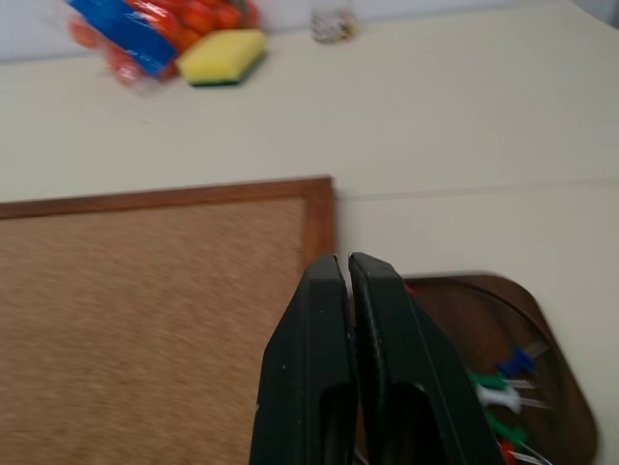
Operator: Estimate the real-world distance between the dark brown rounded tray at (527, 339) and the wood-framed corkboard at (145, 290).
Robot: 18.6 cm
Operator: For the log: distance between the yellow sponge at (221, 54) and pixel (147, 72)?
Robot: 8.6 cm
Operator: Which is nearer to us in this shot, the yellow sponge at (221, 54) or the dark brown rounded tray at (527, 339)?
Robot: the dark brown rounded tray
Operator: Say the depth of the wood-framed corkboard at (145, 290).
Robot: 20.2 cm
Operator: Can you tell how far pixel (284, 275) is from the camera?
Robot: 20.1 cm
